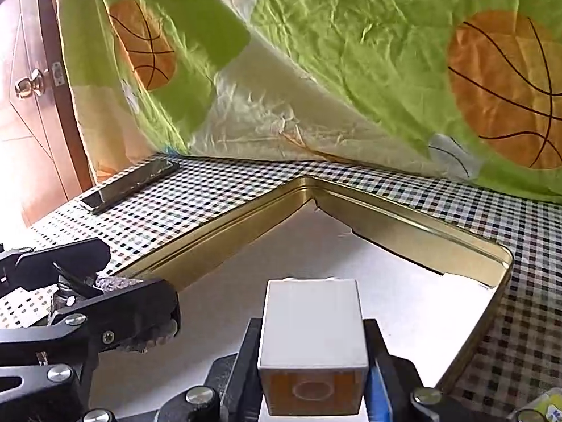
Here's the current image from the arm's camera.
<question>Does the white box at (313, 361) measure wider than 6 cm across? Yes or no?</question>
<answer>no</answer>
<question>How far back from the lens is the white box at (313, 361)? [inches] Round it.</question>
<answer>4 in</answer>
